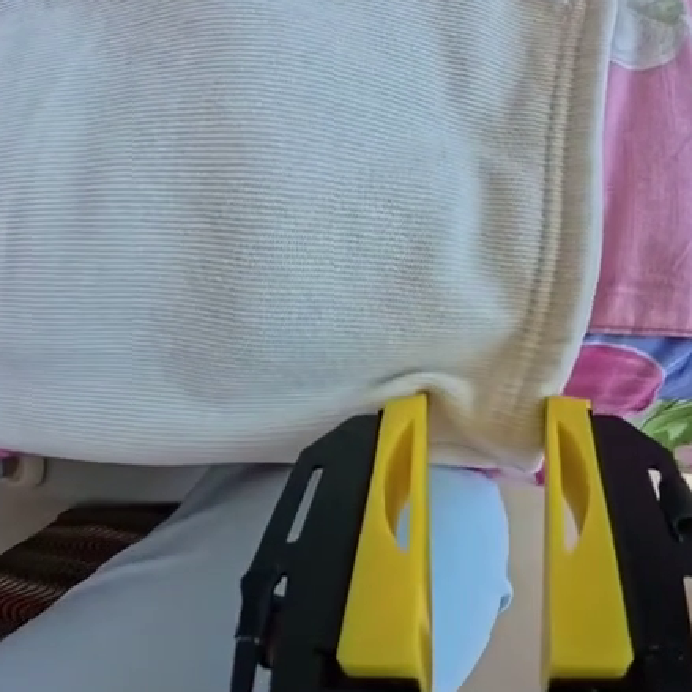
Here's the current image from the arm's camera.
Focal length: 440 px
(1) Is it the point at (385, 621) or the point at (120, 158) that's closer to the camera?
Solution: the point at (385, 621)
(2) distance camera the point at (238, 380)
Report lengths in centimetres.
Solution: ~14.8 cm
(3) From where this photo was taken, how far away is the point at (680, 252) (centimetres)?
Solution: ~13.9 cm
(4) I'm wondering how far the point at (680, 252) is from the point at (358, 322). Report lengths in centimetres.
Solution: ~12.9 cm
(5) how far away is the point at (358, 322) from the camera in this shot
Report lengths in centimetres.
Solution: ~14.2 cm
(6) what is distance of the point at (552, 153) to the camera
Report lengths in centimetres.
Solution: ~13.9 cm
